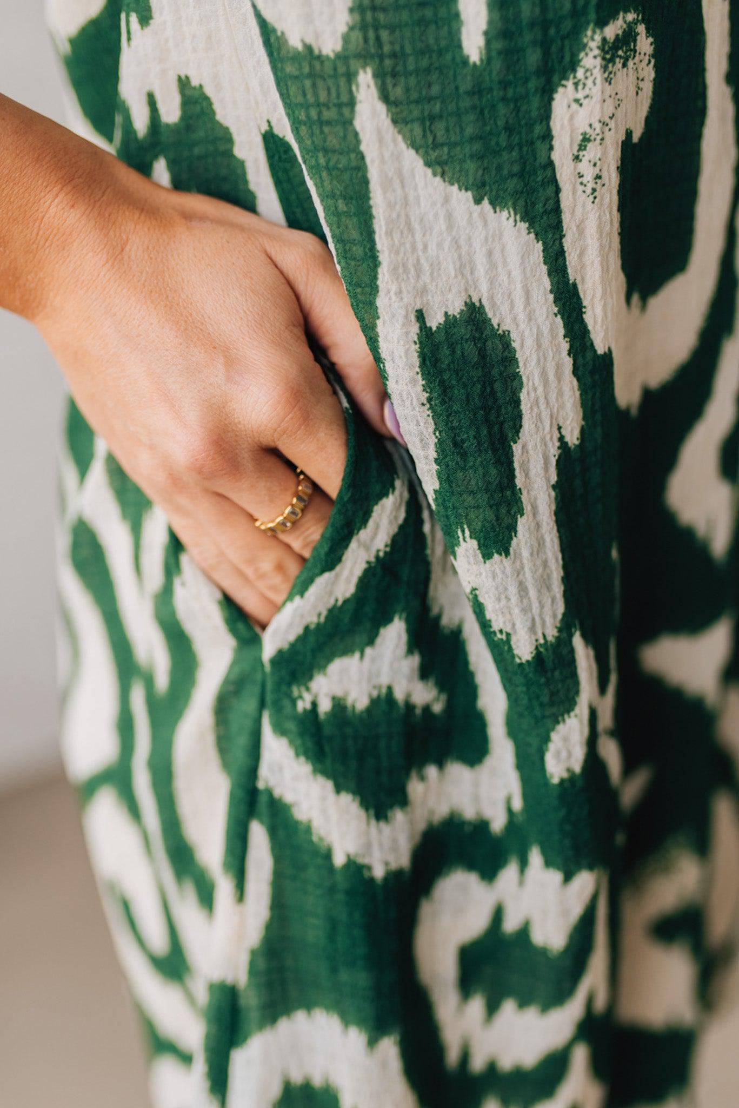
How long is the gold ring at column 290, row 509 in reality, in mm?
Approximately 20 mm
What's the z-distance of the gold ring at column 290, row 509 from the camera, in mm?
Approximately 298 mm
